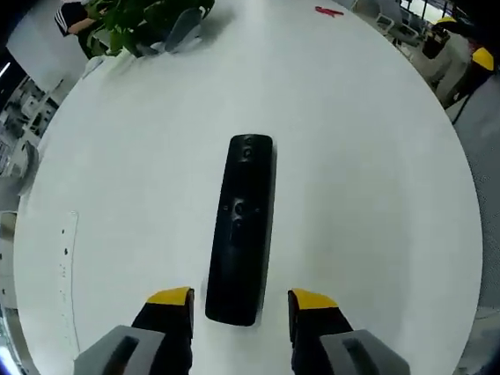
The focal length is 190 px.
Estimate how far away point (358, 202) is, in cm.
13.4
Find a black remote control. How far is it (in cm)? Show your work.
Position in the image: (242, 226)
Edges: (214, 225), (270, 232)
Apparent size = √((270 − 214)² + (232 − 225)²) = 56 px
Actual size ≈ 4.1 cm
Depth = focal length × actual size ÷ apparent size = 190 × 4.1 ÷ 56 = 13.9 cm
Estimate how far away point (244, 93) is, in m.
0.193
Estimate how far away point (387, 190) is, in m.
0.132
